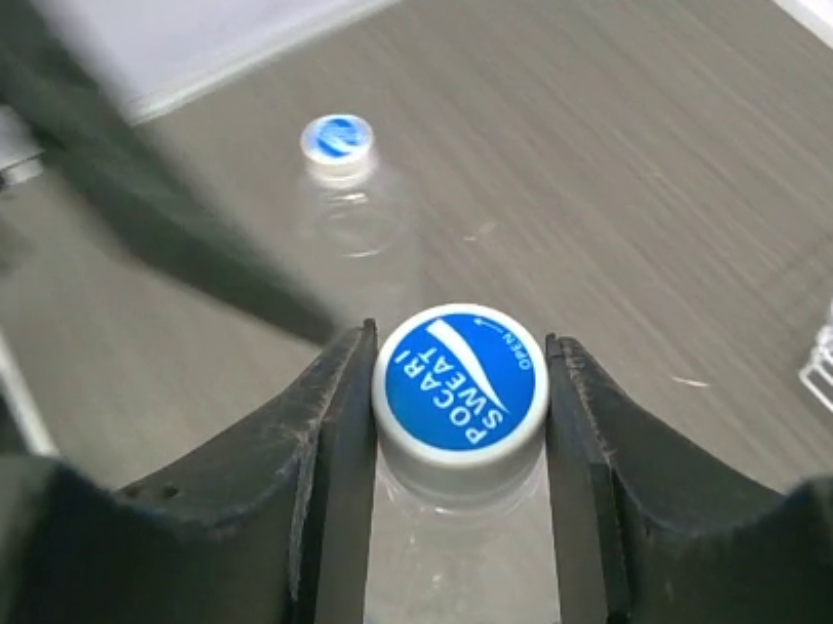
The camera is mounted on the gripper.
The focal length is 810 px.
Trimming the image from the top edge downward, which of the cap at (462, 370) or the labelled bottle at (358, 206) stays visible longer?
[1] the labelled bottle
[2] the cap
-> [2] the cap
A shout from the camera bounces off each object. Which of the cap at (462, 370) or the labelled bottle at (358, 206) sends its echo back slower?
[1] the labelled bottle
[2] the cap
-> [1] the labelled bottle
